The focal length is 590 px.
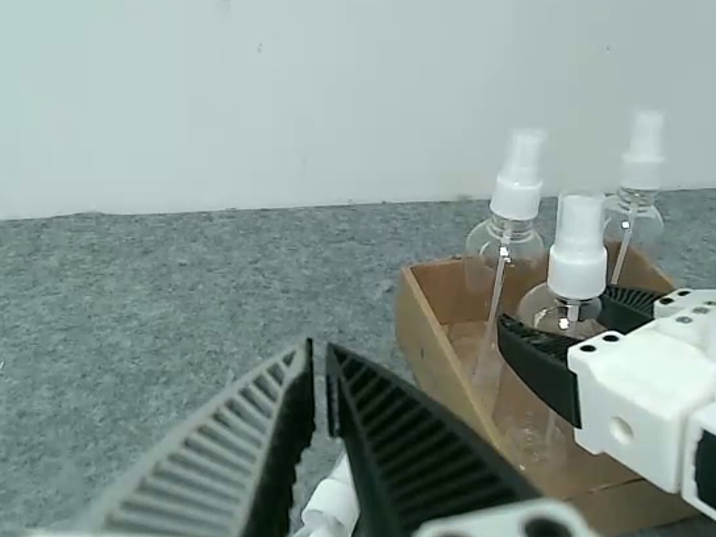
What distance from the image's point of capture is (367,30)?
427mm

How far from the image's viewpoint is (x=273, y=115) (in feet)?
1.486

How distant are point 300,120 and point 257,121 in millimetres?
33

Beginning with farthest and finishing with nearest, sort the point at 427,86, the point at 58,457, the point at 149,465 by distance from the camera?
the point at 427,86, the point at 58,457, the point at 149,465

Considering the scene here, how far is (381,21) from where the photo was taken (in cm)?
42.5

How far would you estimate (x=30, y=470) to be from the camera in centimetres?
29.0

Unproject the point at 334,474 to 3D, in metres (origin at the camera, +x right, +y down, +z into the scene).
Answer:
(-0.011, 0.095, 0.277)

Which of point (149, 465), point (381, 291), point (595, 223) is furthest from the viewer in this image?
point (381, 291)

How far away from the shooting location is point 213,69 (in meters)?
0.424

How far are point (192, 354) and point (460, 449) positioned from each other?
0.287 meters

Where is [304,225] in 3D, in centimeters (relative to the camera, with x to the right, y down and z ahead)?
(-4.3, -3.5, 48.2)

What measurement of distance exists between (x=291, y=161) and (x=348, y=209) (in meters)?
0.065

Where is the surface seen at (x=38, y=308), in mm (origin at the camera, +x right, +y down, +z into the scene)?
(-200, 25, 380)

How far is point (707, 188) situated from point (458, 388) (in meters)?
0.449

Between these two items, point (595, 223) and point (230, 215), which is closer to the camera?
point (595, 223)

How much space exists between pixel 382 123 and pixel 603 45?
0.188m

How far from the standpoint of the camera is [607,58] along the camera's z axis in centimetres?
47.7

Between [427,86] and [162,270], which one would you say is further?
[427,86]

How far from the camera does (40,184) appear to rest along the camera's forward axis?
17.79 inches

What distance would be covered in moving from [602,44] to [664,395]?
1.220 ft

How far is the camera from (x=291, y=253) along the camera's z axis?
0.449 metres

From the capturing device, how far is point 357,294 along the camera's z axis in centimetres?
41.3

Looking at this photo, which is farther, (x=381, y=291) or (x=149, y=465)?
(x=381, y=291)
